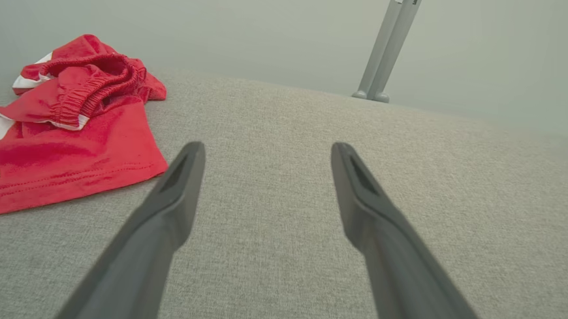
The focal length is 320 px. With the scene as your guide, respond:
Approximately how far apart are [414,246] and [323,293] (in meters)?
0.152

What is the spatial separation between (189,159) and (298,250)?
0.153 metres

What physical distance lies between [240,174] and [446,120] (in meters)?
0.335

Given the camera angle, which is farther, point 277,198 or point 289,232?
point 277,198

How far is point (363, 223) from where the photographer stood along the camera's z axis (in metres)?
0.087

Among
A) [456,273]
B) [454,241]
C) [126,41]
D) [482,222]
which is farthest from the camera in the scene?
[126,41]

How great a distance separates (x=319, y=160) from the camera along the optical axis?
1.026 feet

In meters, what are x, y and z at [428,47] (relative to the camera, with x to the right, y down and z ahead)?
(0.338, -0.262, 0.751)

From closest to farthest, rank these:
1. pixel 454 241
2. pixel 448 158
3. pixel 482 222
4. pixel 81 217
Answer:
1. pixel 81 217
2. pixel 454 241
3. pixel 482 222
4. pixel 448 158

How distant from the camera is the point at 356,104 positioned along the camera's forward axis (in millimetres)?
451

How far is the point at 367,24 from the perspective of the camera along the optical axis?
703 mm

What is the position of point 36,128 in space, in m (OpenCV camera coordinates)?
(-0.209, -0.026, 0.249)

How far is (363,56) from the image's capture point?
748mm

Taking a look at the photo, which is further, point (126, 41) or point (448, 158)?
point (126, 41)

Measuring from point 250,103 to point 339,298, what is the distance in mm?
240

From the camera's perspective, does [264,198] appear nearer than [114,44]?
Yes

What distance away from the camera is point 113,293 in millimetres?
61

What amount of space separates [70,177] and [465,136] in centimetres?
44.3

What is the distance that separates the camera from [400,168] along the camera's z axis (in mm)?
330

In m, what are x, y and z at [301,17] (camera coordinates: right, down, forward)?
(0.039, -0.310, 0.680)

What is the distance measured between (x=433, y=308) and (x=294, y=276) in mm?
161

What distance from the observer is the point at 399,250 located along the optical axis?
76 mm

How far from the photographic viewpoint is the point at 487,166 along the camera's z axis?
370 millimetres
